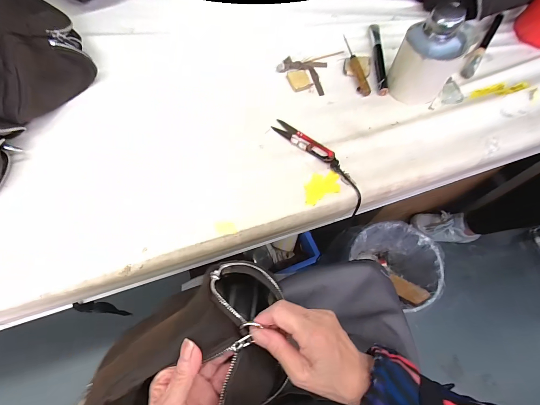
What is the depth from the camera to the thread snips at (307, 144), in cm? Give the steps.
Edge pixels: (276, 121), (335, 158)
Real span across the line of sight ≈ 9.5 cm
Span in the image = √((335 − 276)² + (158 − 121)²) = 70 px
Focal length ≈ 280 px
Distance = focal length × real span / span in the image = 280 × 9.5 / 70 = 38.0 cm
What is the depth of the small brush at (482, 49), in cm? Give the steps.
Edge pixels: (498, 13), (463, 78)
Real span across the line of sight ≈ 11.2 cm
Span in the image = √((498 − 463)² + (78 − 13)²) = 74 px
Distance = focal length × real span / span in the image = 280 × 11.2 / 74 = 42.4 cm
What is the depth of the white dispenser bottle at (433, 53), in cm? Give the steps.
Edge pixels: (456, 1), (408, 104)
Real span across the line of sight ≈ 15.0 cm
Span in the image = √((456 − 408)² + (104 − 1)²) = 114 px
Distance = focal length × real span / span in the image = 280 × 15.0 / 114 = 36.8 cm
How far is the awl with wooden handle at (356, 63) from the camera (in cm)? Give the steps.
Edge pixels: (344, 35), (365, 96)
Real span across the line of sight ≈ 9.8 cm
Span in the image = √((365 − 344)² + (96 − 35)²) = 65 px
Distance = focal length × real span / span in the image = 280 × 9.8 / 65 = 42.2 cm
